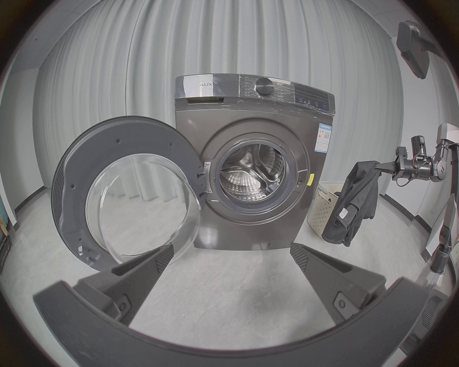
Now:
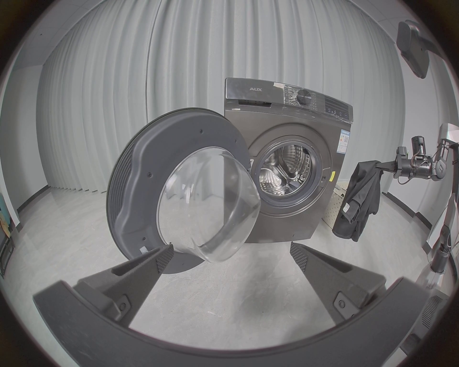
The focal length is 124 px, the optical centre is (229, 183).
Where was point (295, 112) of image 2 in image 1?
[254, 105]
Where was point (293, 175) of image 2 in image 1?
[274, 178]
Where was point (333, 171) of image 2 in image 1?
[312, 174]
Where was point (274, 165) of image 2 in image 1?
[250, 167]
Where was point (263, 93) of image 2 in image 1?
[214, 87]
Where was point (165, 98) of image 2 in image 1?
[143, 101]
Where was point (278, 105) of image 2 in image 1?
[233, 99]
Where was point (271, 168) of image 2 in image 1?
[247, 170]
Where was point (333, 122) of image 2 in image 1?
[307, 115]
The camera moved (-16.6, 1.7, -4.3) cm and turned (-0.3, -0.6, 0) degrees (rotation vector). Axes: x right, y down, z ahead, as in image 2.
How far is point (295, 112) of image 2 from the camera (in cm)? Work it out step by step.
Match in image 1: (254, 105)
Lens distortion: too large to triangulate
Depth ≈ 39.9 cm
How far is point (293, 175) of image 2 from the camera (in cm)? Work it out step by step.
Match in image 1: (274, 178)
Lens distortion: too large to triangulate
Depth ≈ 85.0 cm
